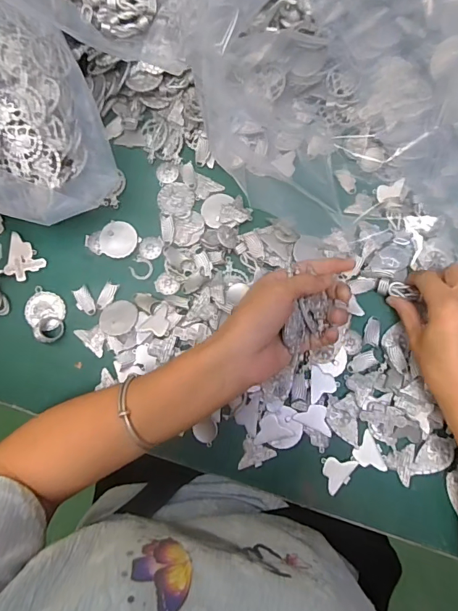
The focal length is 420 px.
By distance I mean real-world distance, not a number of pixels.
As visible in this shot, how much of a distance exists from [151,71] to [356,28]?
196 mm

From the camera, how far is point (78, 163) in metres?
0.369

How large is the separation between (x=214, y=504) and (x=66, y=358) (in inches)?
8.71

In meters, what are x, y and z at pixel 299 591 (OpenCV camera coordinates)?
(0.043, 0.176, 0.257)

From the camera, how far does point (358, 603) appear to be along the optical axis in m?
0.282

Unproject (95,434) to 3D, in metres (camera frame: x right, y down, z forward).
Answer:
(-0.102, 0.099, 0.322)

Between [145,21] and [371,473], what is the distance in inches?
18.47

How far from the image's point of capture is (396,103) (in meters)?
0.400

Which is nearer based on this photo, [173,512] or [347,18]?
[347,18]

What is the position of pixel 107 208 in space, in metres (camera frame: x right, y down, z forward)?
(-0.124, -0.099, 0.427)

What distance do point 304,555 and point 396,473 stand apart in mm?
114

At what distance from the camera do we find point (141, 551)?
0.262 metres

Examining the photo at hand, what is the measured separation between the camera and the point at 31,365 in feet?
1.332

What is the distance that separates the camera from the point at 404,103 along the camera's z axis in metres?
0.400

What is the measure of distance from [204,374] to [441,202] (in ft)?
0.975

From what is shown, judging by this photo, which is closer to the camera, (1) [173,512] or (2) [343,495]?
(2) [343,495]

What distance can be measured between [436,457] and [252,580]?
0.208 metres

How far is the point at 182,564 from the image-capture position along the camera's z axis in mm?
258

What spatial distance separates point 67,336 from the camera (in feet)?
1.322

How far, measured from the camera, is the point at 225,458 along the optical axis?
14.98 inches

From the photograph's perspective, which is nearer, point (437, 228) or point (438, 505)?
point (438, 505)
